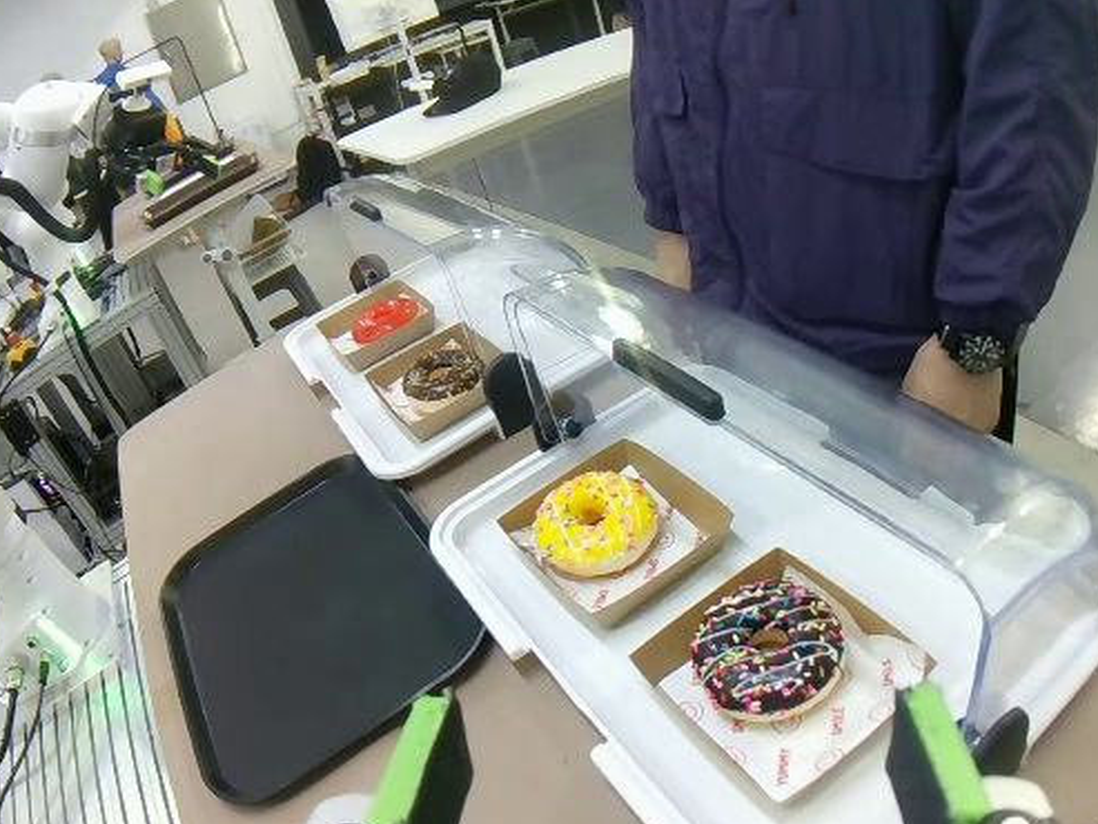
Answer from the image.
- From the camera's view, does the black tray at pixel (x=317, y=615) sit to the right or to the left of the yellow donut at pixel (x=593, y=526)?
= left
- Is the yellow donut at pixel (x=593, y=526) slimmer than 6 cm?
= Nope
